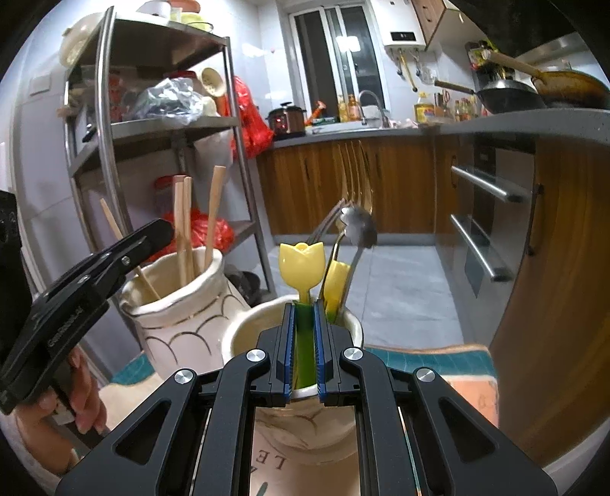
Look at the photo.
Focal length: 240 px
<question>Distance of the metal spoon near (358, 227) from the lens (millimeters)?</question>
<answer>136 mm</answer>
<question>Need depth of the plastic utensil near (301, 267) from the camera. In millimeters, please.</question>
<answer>119 mm</answer>
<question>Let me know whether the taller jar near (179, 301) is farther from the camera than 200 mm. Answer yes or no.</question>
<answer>no</answer>
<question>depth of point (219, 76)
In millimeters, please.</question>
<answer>989 mm</answer>
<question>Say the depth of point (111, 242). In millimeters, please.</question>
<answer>638 mm</answer>
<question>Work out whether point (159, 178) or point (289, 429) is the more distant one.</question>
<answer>point (159, 178)</answer>
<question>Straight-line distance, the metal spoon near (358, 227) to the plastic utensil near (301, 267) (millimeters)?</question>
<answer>43 mm</answer>
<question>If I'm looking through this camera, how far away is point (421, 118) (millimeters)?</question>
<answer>1403 mm</answer>
